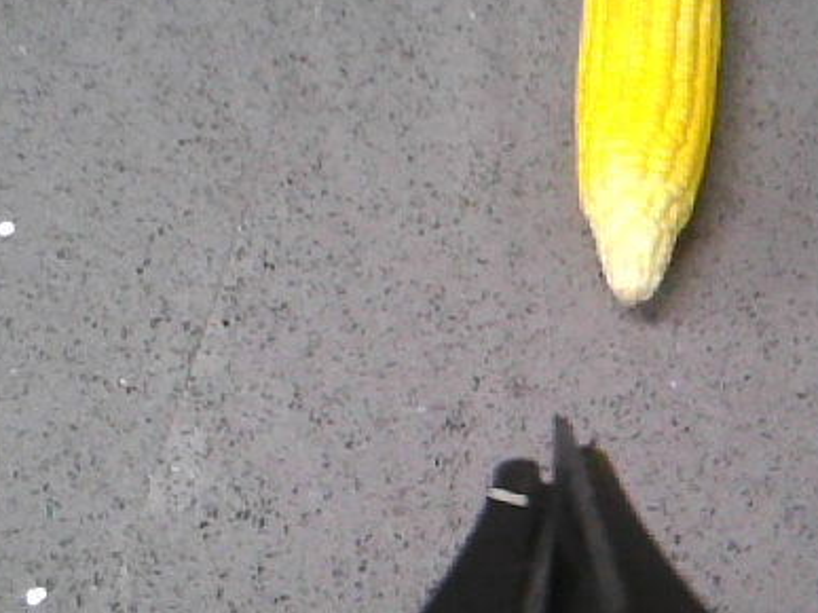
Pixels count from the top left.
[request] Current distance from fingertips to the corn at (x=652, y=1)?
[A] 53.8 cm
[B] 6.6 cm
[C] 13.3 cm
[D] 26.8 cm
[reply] D
